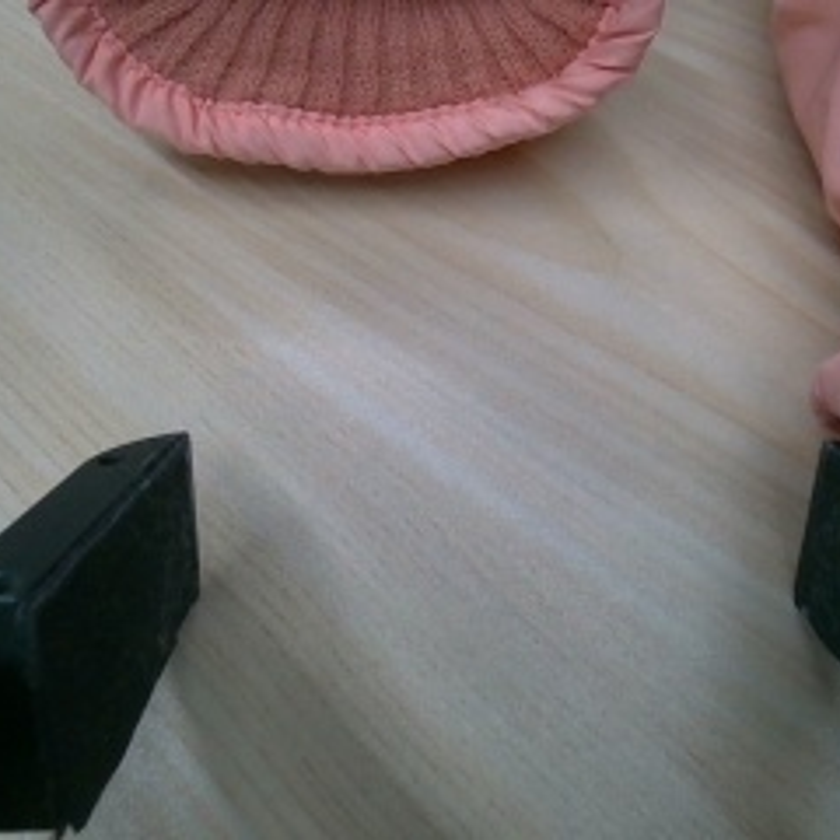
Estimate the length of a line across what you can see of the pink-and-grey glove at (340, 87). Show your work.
Physical size ~ 8.4 cm
Edge pixels: (85, 87), (610, 87)
Size in pixels = 610 - 85 = 525 px
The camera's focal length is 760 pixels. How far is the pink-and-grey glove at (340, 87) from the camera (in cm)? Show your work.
Depth = focal length * physical size / size in pixels = 760 * 8.4 / 525 = 12.2 cm
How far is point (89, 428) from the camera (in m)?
0.115
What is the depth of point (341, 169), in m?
0.127
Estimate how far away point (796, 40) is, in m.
0.128
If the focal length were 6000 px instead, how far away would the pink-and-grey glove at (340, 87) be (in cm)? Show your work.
Depth = focal length * physical size / size in pixels = 6000 * 8.4 / 525 = 96.0 cm
